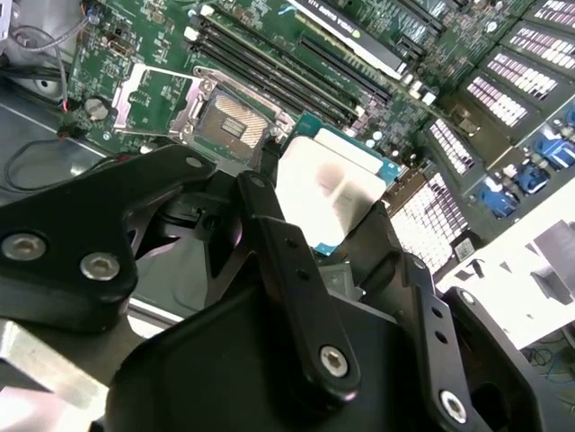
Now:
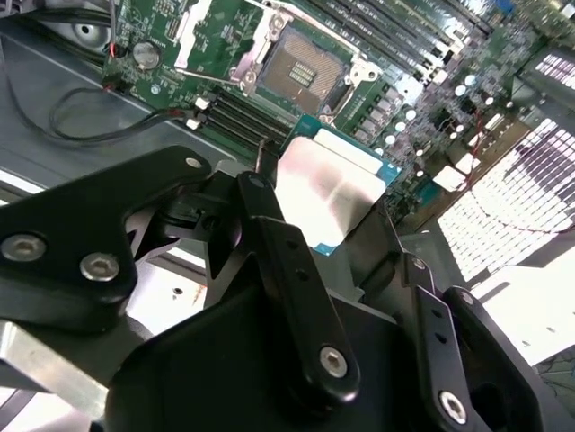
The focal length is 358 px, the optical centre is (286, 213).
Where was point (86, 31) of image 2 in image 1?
[45, 85]
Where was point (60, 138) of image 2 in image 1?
[15, 190]
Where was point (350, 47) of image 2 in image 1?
[272, 106]
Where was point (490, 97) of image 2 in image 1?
[399, 149]
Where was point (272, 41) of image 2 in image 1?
[204, 100]
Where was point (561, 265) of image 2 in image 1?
hidden
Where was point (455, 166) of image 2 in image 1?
hidden
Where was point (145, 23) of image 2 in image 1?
[94, 82]
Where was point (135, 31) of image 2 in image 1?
[86, 89]
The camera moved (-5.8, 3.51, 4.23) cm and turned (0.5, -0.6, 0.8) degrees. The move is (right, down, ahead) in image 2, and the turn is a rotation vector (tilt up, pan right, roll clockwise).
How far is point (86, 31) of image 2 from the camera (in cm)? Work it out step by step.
Match in image 1: (45, 85)
Lens distortion: small
Without the rotation = (45, 85) rotated by (-0.5, 0.6, -0.8) degrees = (49, 93)
Shift in y = 93 - 31 = 62 px
Pixels from centre = 93 - 213 = -120 px
Depth = (focal length * move down - pixels from centre * move ahead) / shift = (358 * 3.51 - (-120) * 4.23) / 62 = (1256.58 - (-507.6)) / 62 = 1764.18 / 62 = 28.5 cm
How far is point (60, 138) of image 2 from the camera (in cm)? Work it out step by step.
Match in image 1: (15, 190)
Lens distortion: small
Without the rotation = (15, 190) rotated by (-0.5, 0.6, -0.8) degrees = (21, 197)
Shift in y = 197 - 138 = 59 px
Pixels from centre = 197 - 213 = -16 px
Depth = (focal length * move down - pixels from centre * move ahead) / shift = (358 * 3.51 - (-16) * 4.23) / 59 = (1256.58 - (-67.68)) / 59 = 1324.26 / 59 = 22.4 cm
